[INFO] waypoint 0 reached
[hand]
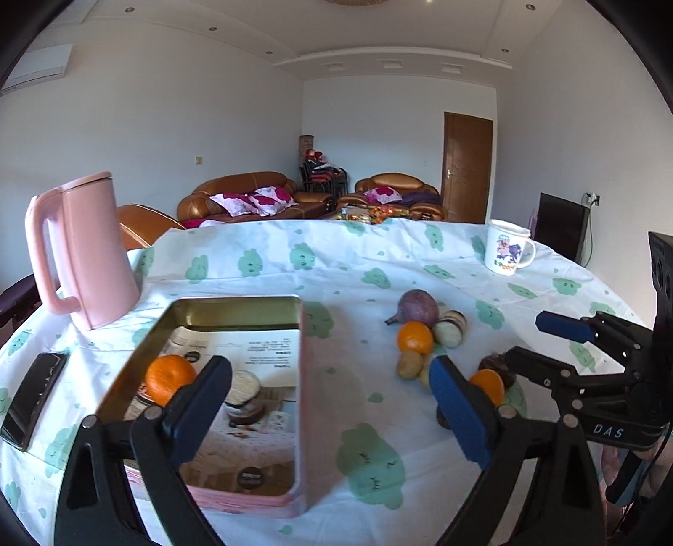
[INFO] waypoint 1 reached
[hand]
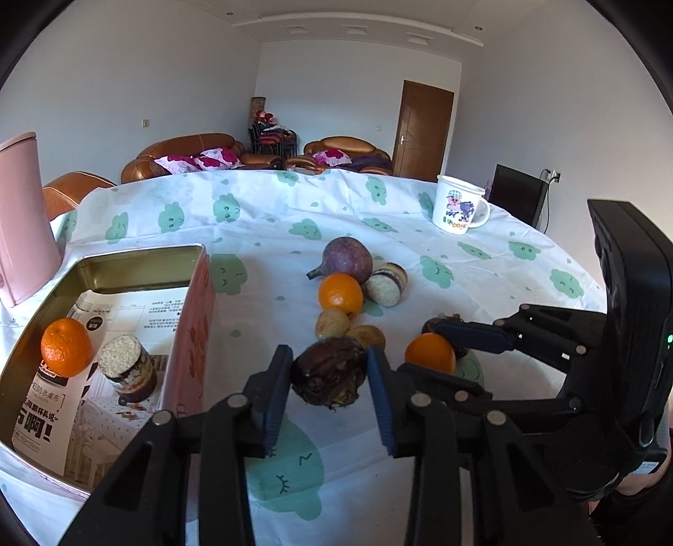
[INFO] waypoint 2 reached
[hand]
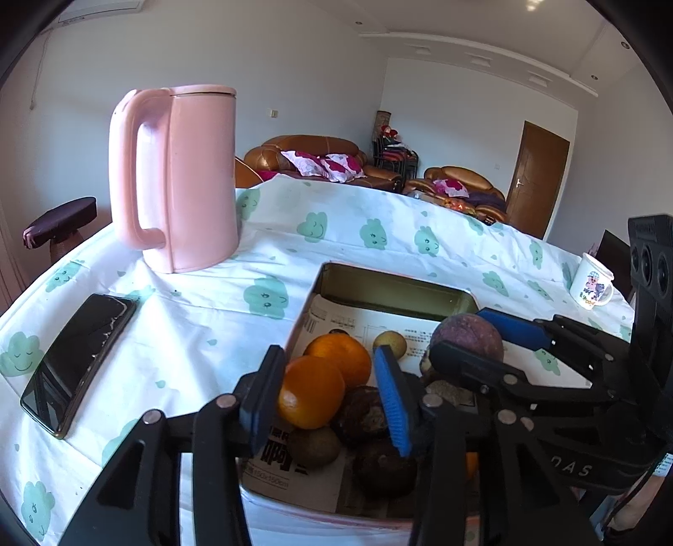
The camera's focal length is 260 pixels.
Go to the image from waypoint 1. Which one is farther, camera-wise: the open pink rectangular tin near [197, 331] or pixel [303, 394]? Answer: open pink rectangular tin near [197, 331]
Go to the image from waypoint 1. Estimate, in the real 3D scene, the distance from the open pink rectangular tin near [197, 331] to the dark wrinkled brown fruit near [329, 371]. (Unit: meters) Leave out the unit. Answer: 0.09
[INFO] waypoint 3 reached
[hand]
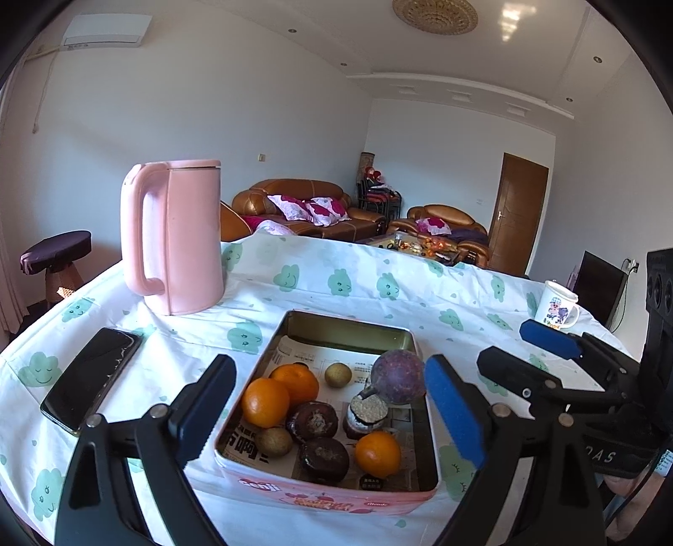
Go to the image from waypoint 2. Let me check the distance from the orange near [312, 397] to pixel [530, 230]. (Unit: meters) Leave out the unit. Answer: 4.71
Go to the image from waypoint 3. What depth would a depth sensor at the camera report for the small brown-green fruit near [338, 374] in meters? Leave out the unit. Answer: 0.25
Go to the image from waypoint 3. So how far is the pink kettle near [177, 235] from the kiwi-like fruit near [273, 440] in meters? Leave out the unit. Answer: 0.27
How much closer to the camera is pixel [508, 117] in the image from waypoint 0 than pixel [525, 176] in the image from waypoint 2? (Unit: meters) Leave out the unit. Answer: 0.42
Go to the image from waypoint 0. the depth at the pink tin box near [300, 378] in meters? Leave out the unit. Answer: 0.16
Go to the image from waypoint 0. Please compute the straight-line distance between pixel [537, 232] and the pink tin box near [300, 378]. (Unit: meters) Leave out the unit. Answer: 2.37
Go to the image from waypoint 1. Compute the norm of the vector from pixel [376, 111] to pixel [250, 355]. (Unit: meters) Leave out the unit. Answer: 4.51
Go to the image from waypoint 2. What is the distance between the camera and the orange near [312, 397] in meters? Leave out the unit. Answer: 0.12
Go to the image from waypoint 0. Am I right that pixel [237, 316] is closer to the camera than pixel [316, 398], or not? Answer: no
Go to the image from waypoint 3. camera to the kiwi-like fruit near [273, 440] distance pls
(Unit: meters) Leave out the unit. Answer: 0.16
